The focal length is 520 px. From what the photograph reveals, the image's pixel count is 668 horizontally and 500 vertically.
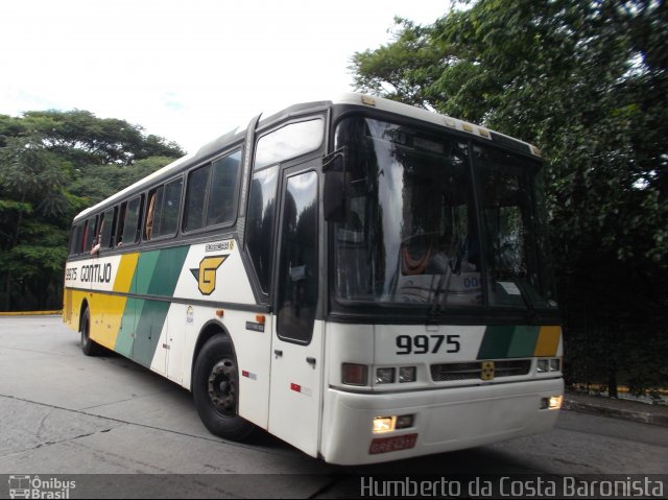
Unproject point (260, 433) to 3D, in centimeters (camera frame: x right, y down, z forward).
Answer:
(-72, 179, 508)

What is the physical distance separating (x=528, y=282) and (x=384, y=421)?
1.92 m

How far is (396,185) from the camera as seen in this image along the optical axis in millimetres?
3898

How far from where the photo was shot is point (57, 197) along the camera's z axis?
23.2 meters

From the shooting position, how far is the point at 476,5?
314 inches

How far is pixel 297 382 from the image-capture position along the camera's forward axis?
12.7 feet

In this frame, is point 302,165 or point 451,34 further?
point 451,34

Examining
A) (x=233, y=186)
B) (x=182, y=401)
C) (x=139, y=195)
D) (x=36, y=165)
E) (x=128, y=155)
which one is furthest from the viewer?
(x=128, y=155)

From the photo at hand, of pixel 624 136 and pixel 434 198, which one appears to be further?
pixel 624 136

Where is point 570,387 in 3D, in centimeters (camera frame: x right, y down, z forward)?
(367, 214, 810)

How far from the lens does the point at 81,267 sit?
37.7ft

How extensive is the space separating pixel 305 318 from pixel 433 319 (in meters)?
0.94

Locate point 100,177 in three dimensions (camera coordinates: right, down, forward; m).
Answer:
(-12.35, -3.81, 27.62)

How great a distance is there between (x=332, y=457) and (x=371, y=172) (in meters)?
1.99

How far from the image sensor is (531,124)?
7.66 m

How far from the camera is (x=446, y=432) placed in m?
3.77

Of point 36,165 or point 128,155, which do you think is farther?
point 128,155

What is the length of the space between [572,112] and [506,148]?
9.39 feet

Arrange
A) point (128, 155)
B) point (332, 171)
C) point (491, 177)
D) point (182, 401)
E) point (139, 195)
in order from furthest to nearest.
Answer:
1. point (128, 155)
2. point (139, 195)
3. point (182, 401)
4. point (491, 177)
5. point (332, 171)

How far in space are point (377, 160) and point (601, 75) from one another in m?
4.18

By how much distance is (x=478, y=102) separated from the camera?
920 centimetres

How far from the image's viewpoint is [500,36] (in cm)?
720

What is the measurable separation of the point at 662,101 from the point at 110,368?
9.19 meters
